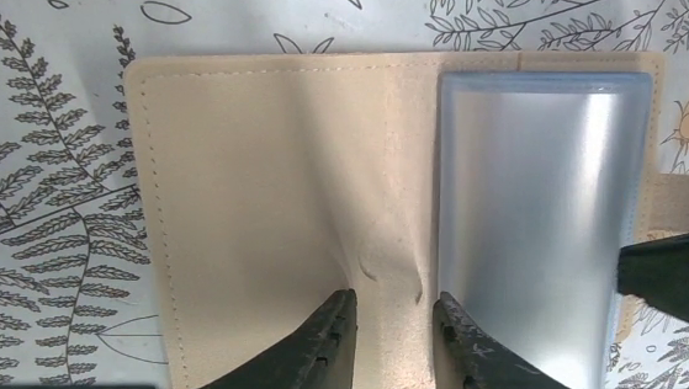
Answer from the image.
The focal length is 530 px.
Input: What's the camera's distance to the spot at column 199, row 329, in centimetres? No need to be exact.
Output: 14
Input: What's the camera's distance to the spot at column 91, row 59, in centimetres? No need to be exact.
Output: 12
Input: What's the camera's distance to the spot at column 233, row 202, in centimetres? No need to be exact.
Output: 13
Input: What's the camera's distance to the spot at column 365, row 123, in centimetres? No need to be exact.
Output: 14
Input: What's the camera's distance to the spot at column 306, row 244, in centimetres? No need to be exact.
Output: 14
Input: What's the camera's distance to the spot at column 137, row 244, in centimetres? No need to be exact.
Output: 13
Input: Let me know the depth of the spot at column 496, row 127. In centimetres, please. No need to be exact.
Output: 14
